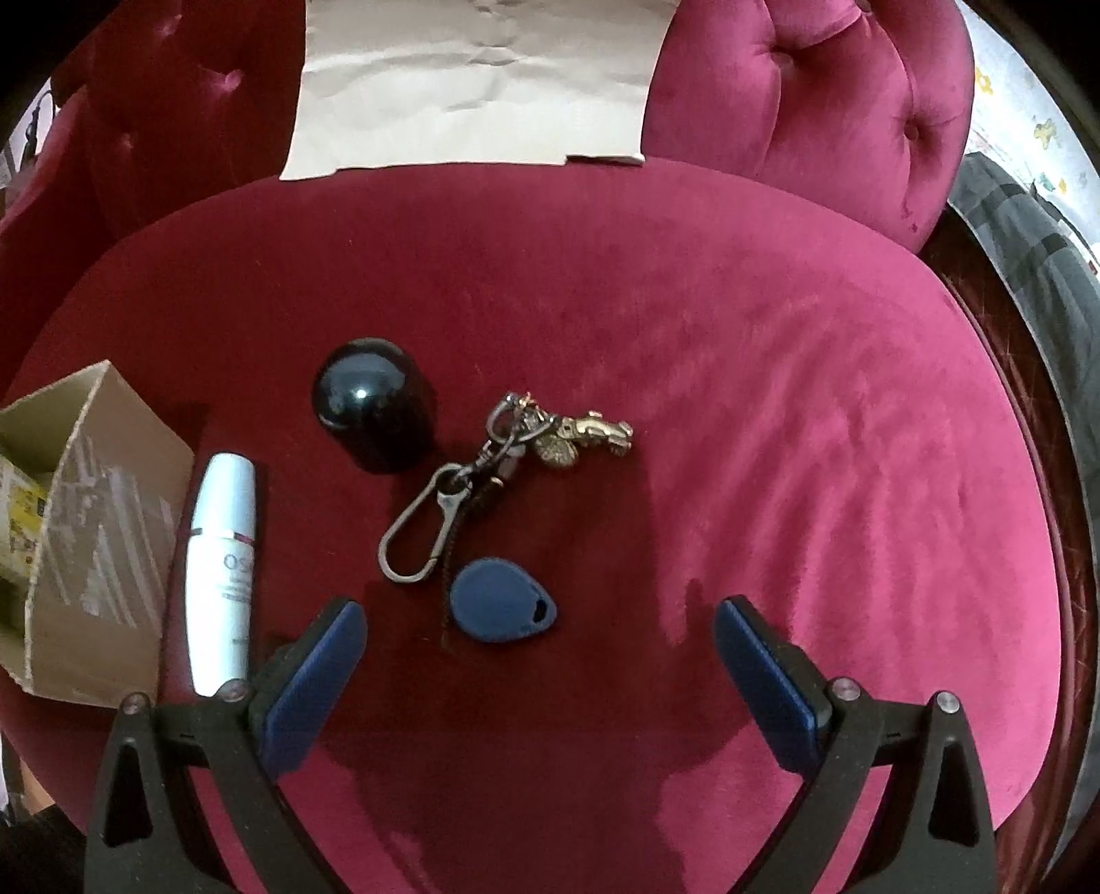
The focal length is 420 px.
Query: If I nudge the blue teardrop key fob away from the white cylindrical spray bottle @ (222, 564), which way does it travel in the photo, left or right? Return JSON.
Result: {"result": "right"}
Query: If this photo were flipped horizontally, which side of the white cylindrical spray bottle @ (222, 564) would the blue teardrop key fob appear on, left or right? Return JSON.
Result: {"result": "left"}
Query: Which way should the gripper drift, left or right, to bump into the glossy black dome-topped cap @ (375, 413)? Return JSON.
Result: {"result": "left"}
